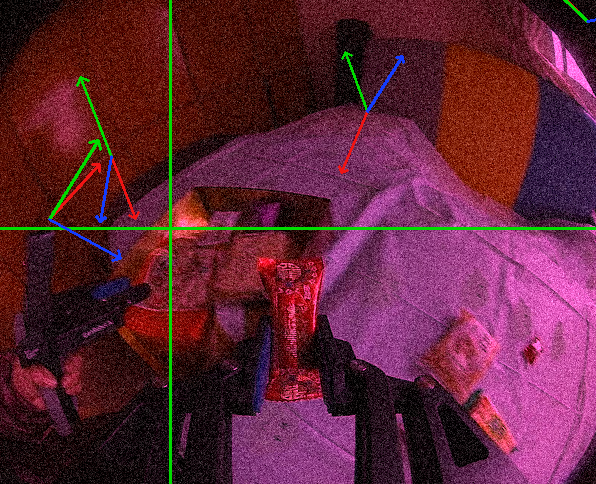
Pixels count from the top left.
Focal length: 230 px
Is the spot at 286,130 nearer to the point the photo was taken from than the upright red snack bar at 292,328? No
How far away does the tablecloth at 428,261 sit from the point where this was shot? About 25.9 centimetres
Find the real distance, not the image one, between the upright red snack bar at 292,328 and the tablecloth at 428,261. About 23.2 centimetres
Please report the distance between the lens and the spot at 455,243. About 26.6 centimetres
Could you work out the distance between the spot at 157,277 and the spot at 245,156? About 40.4 centimetres
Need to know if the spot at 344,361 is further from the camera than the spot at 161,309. No
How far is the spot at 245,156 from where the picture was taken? About 55.8 centimetres
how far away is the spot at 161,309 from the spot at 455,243 About 41.4 centimetres
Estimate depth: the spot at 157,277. About 30.3 centimetres
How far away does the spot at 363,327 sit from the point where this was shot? About 22.4 centimetres
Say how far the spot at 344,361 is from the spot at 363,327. About 15.1 centimetres
